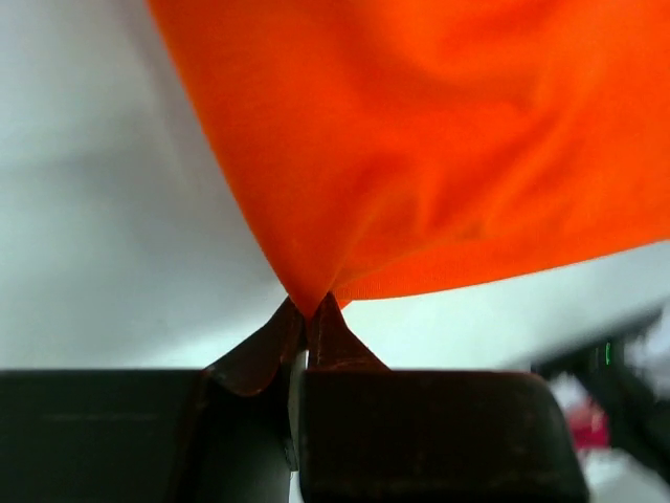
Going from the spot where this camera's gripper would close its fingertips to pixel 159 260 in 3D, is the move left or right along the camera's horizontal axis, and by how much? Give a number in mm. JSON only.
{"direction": "left", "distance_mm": 55}

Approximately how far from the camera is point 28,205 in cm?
11.6

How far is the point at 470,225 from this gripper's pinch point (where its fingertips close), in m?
0.066

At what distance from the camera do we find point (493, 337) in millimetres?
338

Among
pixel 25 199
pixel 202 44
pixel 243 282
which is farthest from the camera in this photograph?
pixel 243 282

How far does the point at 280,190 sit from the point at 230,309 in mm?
84

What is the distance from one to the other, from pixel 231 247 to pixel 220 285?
0.021 meters

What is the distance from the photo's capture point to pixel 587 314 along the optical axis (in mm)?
398

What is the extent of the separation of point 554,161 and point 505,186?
0.085 feet

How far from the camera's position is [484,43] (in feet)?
0.384

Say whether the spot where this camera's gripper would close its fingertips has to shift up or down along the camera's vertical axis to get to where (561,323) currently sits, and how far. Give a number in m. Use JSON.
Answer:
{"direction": "down", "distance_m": 0.047}

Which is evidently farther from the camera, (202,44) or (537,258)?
(537,258)

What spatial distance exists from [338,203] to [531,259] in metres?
0.106

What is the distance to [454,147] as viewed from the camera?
136mm

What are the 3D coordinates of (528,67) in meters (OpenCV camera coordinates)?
(0.063, -0.059, 0.128)

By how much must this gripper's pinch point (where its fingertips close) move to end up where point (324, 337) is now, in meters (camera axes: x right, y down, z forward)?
(0.005, 0.003, -0.050)

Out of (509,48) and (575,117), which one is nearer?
(509,48)

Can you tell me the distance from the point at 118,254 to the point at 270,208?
0.060 metres

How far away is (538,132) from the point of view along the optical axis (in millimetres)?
148

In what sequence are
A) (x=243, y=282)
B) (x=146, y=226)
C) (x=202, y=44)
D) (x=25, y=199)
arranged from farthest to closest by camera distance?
(x=243, y=282) > (x=146, y=226) > (x=25, y=199) > (x=202, y=44)

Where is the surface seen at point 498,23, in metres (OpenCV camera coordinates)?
(0.049, -0.067, 0.117)

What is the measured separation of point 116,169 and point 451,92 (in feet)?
0.334

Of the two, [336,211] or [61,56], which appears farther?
[336,211]

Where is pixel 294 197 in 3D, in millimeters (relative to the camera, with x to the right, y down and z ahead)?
(-9, -17, 120)

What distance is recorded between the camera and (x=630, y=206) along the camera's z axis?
180 mm

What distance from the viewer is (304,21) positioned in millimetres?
94

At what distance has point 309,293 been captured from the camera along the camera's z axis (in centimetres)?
13.3
